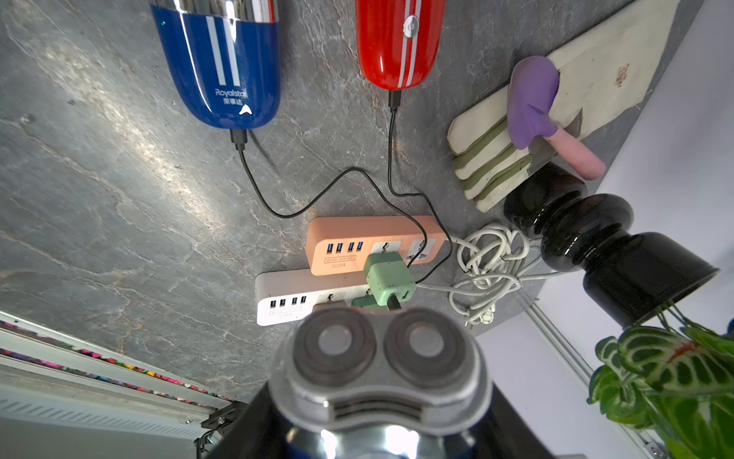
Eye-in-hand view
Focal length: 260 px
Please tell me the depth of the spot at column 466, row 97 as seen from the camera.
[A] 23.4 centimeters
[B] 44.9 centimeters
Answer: [A]
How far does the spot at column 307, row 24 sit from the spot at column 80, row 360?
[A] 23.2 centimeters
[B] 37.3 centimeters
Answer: [B]
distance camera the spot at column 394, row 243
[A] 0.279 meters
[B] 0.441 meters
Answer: [A]
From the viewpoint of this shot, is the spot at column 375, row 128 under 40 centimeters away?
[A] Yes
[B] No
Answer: [A]
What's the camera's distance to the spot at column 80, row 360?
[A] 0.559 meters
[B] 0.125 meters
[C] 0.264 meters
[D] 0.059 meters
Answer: [C]
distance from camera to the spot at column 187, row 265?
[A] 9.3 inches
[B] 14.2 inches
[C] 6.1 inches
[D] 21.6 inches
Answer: [A]
